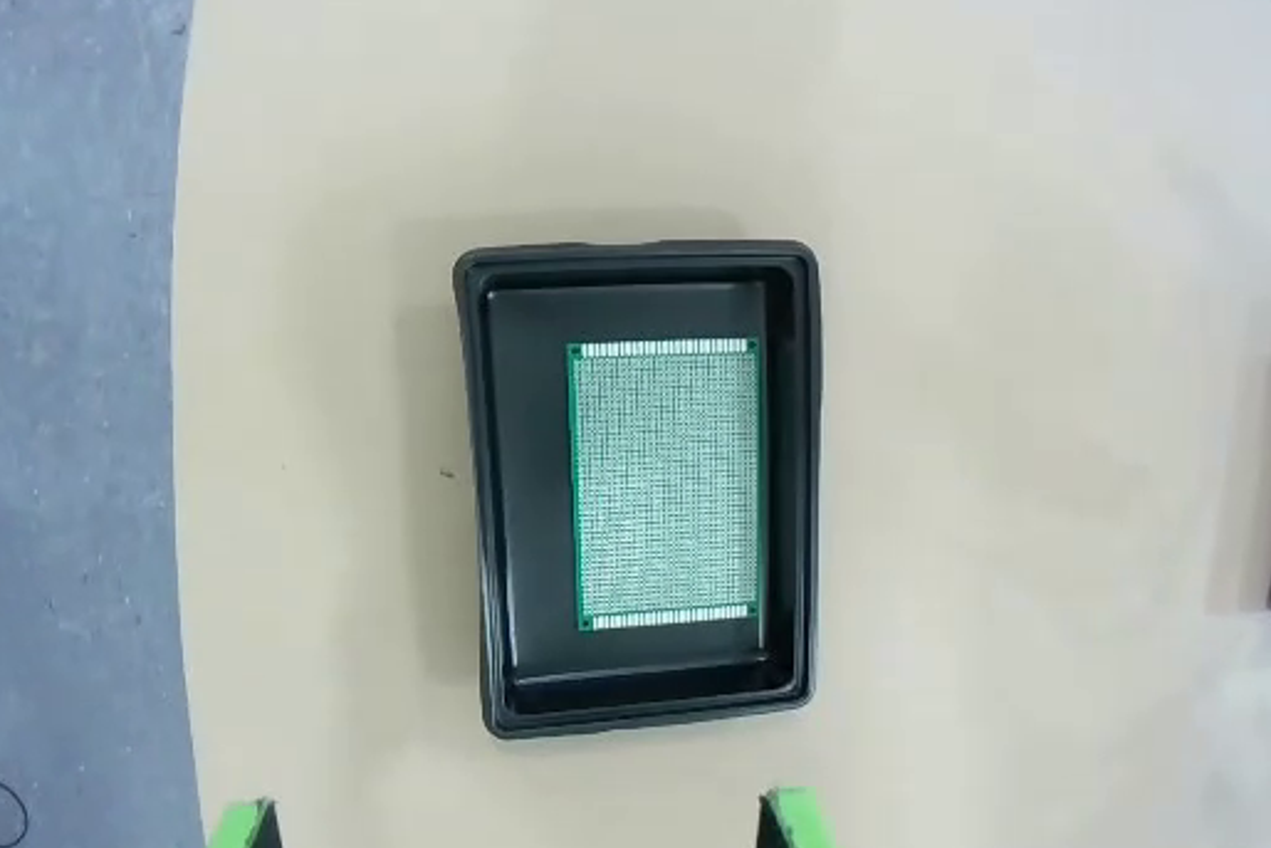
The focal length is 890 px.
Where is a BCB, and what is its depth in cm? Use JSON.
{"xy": [663, 485], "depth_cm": 36.1}
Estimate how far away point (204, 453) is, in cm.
34.5
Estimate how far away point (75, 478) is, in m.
1.175
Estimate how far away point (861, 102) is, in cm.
33.2
